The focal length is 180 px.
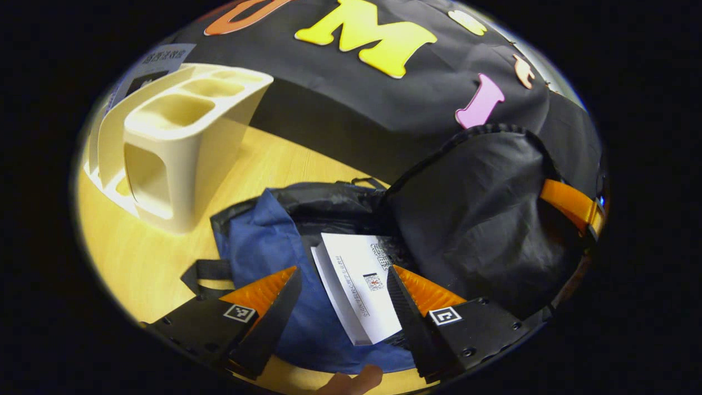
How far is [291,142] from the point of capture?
0.466 m

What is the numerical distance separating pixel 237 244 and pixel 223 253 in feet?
0.078

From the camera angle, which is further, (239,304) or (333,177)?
(333,177)

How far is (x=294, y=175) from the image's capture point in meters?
0.372

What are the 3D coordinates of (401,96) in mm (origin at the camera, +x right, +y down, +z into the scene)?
(144, -326, 410)

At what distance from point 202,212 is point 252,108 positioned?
18.1cm

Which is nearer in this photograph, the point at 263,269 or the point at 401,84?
the point at 263,269

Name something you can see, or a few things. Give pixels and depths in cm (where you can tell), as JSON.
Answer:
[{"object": "white book", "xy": [357, 286]}, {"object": "blue schoolbag", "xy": [262, 247], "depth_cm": 16.9}, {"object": "cream bookshelf", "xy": [178, 141]}, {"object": "grey book", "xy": [156, 58]}]

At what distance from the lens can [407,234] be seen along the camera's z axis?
21.0 cm

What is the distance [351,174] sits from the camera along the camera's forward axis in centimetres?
53.4

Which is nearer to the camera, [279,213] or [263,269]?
[263,269]

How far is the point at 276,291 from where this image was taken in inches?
3.67

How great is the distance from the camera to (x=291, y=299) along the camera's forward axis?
10.6 cm

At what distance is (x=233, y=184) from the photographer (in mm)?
249

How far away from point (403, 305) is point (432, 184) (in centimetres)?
15.9

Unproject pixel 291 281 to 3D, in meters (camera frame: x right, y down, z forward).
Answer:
(-0.044, 0.071, 0.111)

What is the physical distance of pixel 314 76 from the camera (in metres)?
0.345

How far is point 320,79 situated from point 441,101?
360 mm
